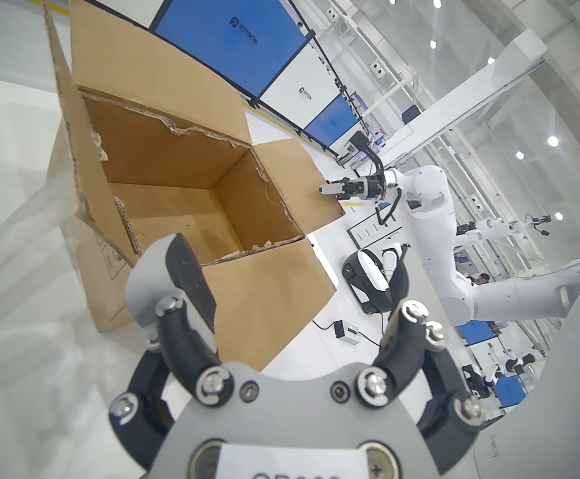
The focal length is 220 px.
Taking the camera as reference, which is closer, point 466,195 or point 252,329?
point 252,329

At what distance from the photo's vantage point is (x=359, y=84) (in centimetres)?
542.8

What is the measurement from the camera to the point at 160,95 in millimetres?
286

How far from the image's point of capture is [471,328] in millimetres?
5101

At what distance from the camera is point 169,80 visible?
0.302m

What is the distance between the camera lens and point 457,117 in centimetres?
502.1

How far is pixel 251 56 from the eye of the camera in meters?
2.313

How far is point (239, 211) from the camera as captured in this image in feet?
1.671

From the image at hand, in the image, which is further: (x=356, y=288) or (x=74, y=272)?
(x=356, y=288)

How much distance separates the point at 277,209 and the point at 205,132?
0.195 m

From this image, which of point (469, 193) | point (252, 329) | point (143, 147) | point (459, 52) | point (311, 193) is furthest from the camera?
point (469, 193)

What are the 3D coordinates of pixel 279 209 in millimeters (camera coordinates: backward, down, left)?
(-463, -65, 33)

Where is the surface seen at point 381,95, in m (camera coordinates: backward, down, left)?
(-5.541, -3.803, -2.263)

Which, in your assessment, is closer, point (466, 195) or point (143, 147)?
point (143, 147)

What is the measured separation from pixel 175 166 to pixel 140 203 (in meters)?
0.090

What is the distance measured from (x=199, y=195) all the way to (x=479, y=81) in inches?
277.24

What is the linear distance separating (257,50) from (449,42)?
18.255 ft

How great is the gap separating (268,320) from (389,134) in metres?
7.052

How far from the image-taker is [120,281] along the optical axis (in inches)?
7.82

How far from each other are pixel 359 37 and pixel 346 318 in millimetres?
6593

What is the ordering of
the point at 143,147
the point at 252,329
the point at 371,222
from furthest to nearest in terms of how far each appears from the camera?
the point at 371,222 > the point at 143,147 > the point at 252,329

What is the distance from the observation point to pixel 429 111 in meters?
5.299

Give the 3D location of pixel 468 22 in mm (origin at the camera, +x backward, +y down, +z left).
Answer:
(-4462, -5160, -4097)
